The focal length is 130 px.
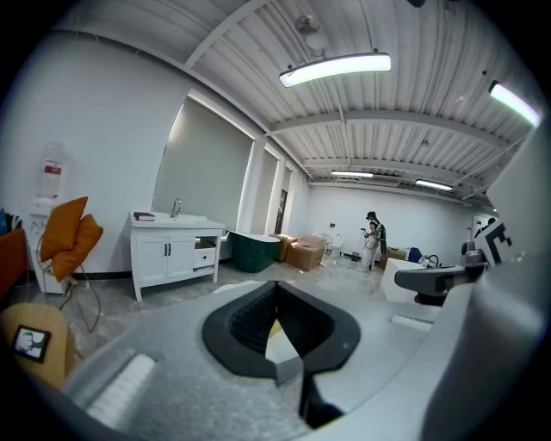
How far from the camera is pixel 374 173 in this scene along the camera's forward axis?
3106 millimetres

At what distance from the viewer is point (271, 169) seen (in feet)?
9.940

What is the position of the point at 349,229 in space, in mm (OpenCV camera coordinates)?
(2536, 274, 4022)

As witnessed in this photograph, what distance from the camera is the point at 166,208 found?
1377 millimetres

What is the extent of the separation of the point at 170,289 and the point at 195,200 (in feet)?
3.939

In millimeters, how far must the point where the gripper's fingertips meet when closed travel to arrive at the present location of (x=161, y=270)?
1406

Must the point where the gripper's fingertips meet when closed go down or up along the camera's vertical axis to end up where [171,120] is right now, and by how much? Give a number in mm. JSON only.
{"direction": "up", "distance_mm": 1274}

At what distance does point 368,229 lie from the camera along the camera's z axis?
370.7 cm

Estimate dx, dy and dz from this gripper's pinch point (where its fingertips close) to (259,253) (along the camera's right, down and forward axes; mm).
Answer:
(-227, 431, 1809)

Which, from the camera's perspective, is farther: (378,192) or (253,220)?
(378,192)

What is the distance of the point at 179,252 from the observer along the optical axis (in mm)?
1094

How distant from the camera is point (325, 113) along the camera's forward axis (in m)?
1.687

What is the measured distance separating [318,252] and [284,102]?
112.21 inches

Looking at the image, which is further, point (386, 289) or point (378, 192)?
point (378, 192)

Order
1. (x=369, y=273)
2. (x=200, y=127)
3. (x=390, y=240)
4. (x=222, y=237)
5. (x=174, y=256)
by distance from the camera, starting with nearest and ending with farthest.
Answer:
(x=174, y=256) → (x=200, y=127) → (x=222, y=237) → (x=369, y=273) → (x=390, y=240)

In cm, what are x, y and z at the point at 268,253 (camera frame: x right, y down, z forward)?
(-10.0, 53.8, 213.6)

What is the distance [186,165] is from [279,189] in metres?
2.158

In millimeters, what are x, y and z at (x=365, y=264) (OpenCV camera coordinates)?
(2360, 1128, 2897)

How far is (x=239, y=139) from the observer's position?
210.9cm

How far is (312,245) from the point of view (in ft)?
8.876

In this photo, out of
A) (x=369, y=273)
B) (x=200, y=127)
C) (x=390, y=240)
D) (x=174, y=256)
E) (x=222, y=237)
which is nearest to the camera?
(x=174, y=256)

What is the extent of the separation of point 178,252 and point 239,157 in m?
1.870

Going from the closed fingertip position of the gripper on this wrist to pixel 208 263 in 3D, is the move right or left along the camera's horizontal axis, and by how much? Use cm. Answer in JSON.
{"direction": "left", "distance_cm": 76.7}

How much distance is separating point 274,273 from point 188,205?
1682mm

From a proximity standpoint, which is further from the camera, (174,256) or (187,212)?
(187,212)

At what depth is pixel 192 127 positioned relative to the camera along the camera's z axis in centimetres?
140.4

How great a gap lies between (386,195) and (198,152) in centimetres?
508.1
